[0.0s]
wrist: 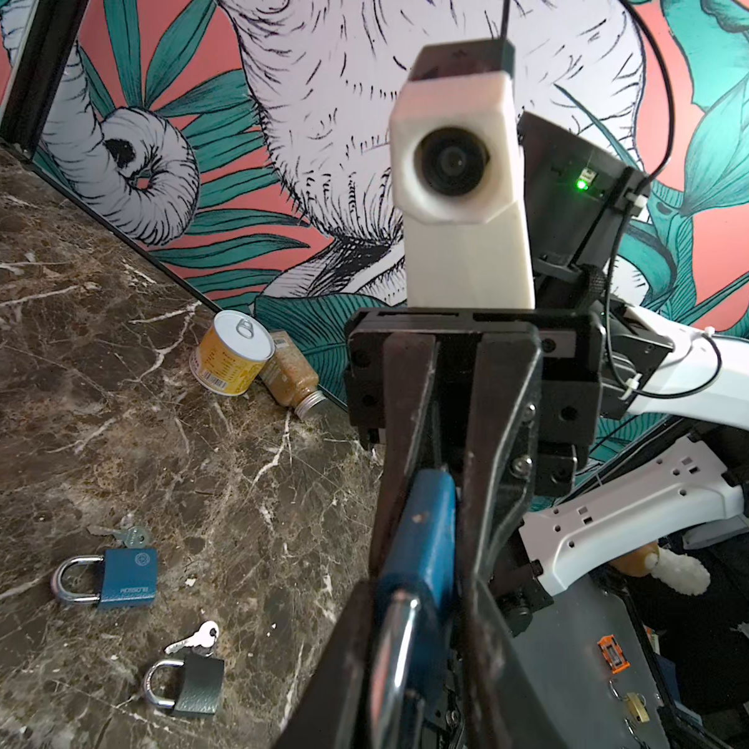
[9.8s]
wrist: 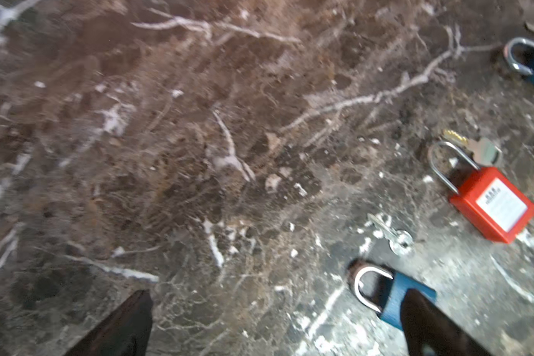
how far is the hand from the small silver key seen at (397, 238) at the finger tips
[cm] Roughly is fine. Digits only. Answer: 17
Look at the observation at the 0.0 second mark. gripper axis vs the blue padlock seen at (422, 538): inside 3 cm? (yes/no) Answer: Yes.
